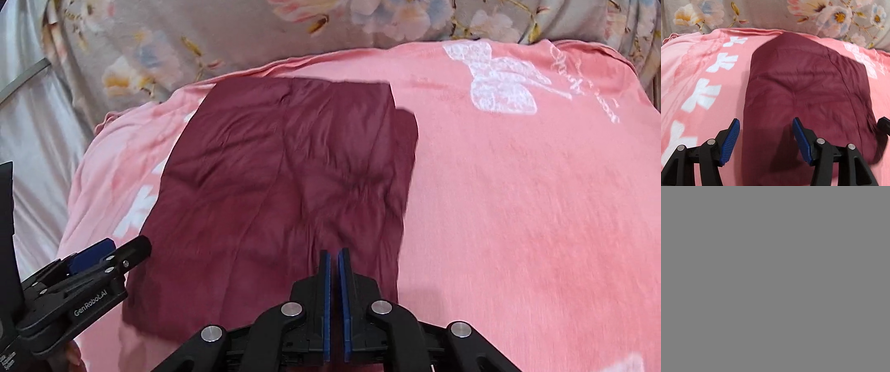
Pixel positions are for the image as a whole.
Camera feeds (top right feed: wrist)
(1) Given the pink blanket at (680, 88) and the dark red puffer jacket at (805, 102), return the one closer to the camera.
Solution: the dark red puffer jacket
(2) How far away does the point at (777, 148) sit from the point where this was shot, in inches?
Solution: ~4.3 inches
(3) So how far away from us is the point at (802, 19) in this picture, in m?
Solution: ~0.399 meters
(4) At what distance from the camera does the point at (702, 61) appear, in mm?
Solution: ~324 millimeters
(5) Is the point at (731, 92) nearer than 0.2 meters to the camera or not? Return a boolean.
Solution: false
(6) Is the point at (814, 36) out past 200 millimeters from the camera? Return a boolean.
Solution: true
